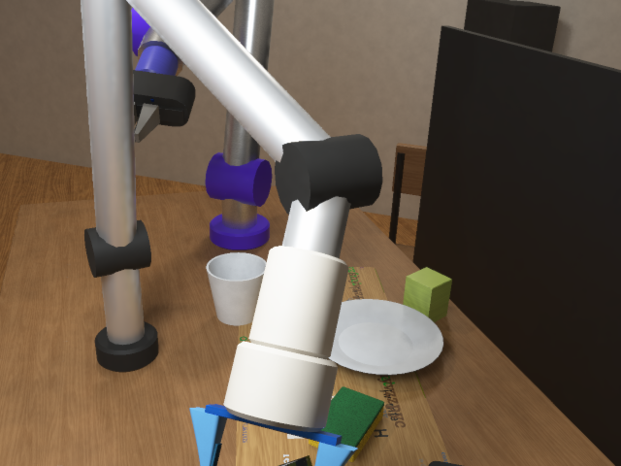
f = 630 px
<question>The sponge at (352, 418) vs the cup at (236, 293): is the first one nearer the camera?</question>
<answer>yes</answer>
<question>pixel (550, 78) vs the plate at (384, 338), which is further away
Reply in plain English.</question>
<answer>Pixel (550, 78) is further.</answer>
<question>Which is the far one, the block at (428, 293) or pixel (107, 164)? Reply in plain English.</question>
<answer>It's the block at (428, 293).</answer>
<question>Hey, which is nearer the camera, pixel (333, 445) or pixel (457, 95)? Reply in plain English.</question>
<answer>Closer: pixel (333, 445)</answer>
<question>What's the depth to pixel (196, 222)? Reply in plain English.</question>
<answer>The camera is 51.1 inches from pixel (196, 222).</answer>
